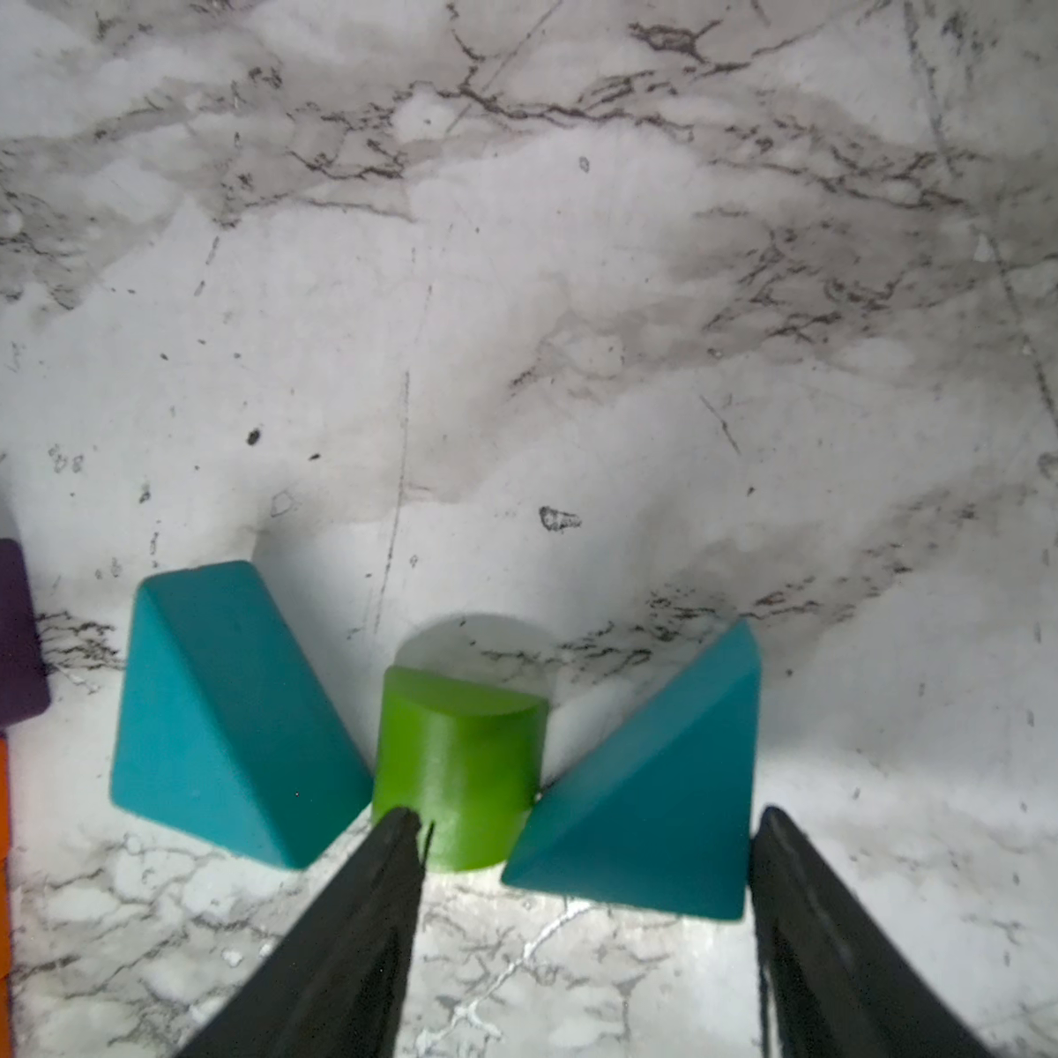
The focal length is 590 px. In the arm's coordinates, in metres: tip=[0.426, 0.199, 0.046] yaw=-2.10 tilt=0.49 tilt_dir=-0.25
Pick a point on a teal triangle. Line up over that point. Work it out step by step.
Teal triangle: at (242, 765)
Where the gripper would land: (597, 851)
Gap right in the picture ≈ -0.065 m
Gap up in the picture ≈ 0.010 m
Picture right, in the arm's axes = (cos(yaw), sin(yaw)) = (cos(-2.10), sin(-2.10)) = (-0.505, -0.863)
Picture up, in the arm's axes = (-sin(yaw), cos(yaw)) = (0.863, -0.505)
Move = gap right * picture right + gap up * picture up = -0.065 * (-0.505, -0.863) + 0.010 * (0.863, -0.505) = (0.041, 0.051) m
New position = tip + move = (0.426, 0.199) + (0.041, 0.051) = (0.467, 0.250) m
Length of the move = sqrt(0.041^2 + 0.051^2) = 0.065 m
Already lined up (within 0.02 m)? 0.065 >= 0.02, so no
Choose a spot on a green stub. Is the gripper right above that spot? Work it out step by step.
Green stub: at (459, 755)
Where the gripper would land: (597, 851)
Gap right in the picture ≈ -0.028 m
Gap up in the picture ≈ 0.009 m
Picture right, in the arm's axes = (cos(yaw), sin(yaw)) = (cos(-2.10), sin(-2.10)) = (-0.505, -0.863)
Picture up, in the arm's axes = (-sin(yaw), cos(yaw)) = (0.863, -0.505)
Move = gap right * picture right + gap up * picture up = -0.028 * (-0.505, -0.863) + 0.009 * (0.863, -0.505) = (0.022, 0.020) m
New position = tip + move = (0.426, 0.199) + (0.022, 0.020) = (0.448, 0.219) m
Length of the move = sqrt(0.022^2 + 0.020^2) = 0.030 m
Lined up (within 0.02 m)? 0.030 >= 0.02, so no
